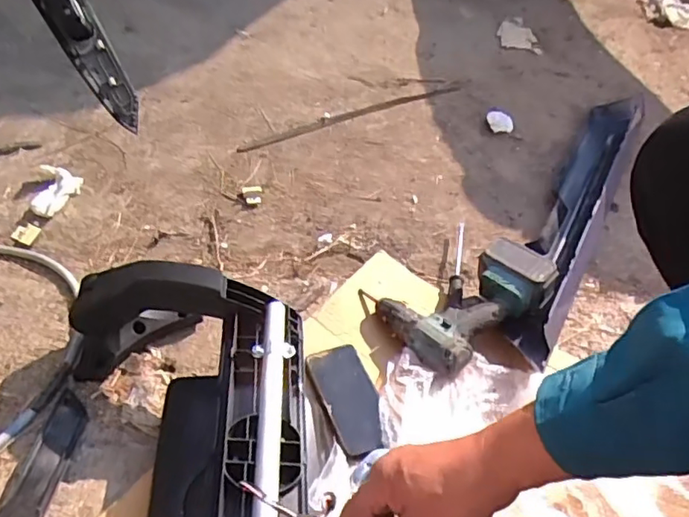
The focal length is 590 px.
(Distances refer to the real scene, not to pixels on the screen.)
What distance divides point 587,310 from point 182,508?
68.6cm

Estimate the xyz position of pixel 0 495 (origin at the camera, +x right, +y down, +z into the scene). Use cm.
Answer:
(-41.3, 28.4, 70.7)

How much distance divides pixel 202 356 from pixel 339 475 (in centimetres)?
27.4

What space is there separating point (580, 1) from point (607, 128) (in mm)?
570

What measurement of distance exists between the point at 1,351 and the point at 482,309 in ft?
2.31

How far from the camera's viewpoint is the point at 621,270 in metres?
1.06

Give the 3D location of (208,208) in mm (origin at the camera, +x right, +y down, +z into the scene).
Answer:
(-248, -91, 1079)

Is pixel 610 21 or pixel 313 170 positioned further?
pixel 610 21

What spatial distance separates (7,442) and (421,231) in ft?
2.35

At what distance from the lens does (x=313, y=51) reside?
1435mm

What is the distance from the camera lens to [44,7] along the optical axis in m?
0.87

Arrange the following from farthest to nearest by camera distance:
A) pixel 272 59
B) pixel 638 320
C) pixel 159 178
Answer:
1. pixel 272 59
2. pixel 159 178
3. pixel 638 320

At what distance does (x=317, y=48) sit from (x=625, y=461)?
1.27 m

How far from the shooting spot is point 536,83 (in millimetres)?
1357

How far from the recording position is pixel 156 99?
1291 mm

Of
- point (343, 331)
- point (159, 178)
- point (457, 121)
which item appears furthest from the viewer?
point (457, 121)

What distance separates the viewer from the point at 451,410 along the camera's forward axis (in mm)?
793

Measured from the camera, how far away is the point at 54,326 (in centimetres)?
89.1

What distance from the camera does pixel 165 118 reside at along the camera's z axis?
1.25m

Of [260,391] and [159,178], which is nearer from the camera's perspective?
[260,391]

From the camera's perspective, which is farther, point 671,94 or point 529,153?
point 671,94

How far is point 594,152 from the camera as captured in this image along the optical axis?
1221 mm

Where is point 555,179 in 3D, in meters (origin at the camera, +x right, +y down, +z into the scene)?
(0.424, -0.160, 1.185)
